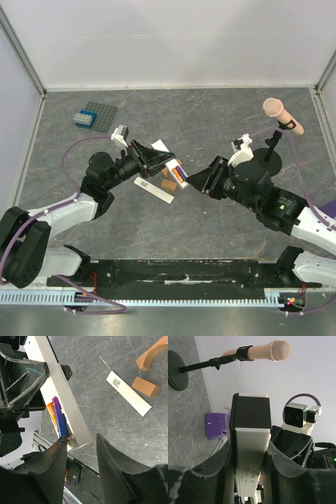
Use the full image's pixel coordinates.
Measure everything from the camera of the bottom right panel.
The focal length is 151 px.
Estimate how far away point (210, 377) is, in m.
0.722
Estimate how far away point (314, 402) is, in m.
0.754
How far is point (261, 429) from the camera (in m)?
0.084
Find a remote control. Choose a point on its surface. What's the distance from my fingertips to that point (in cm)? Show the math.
Where the fingertips would meet: at (249, 440), depth ≈ 14.9 cm
Remote control: at (250, 455), depth ≈ 10.4 cm
Forward = object depth - fingertip depth = 10.4 - 14.9 = -4.5 cm
Right of the fingertips ≈ 0.1 cm
Down from the fingertips ≈ 0.5 cm
Straight-line distance = √(forward² + right² + down²) = √((-4.5)² + 0.1² + 0.5²) = 4.5 cm
